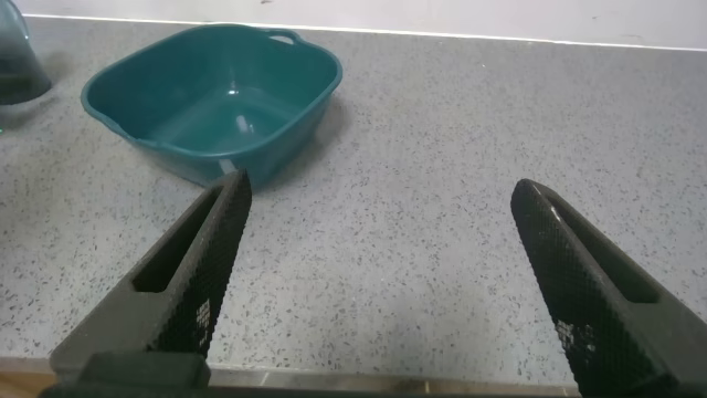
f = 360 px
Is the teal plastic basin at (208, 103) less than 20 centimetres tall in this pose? yep
